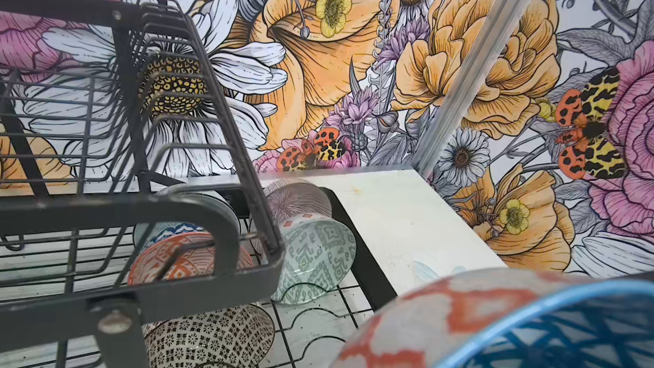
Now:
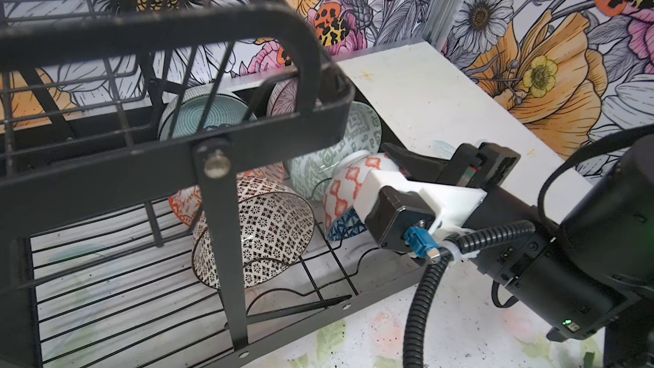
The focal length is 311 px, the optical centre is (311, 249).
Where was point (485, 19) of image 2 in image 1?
[466, 160]
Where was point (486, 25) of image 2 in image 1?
[466, 165]
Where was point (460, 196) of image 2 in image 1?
hidden
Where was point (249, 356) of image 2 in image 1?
out of view
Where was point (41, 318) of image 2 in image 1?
out of view
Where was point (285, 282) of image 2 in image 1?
out of view
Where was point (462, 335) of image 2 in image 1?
out of view
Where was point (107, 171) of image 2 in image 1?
out of view
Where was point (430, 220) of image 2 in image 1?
out of view
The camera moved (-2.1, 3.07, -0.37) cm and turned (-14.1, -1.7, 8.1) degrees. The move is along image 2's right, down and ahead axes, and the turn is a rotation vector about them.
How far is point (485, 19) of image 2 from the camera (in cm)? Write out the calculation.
Same point in image 1: (466, 160)
Lens distortion: small, but non-square pixels can throw off triangulation
Estimated depth ≈ 61.4 cm
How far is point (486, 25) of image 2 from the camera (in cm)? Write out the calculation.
Same point in image 1: (466, 165)
Lens distortion: small, but non-square pixels can throw off triangulation
Estimated depth ≈ 61.6 cm
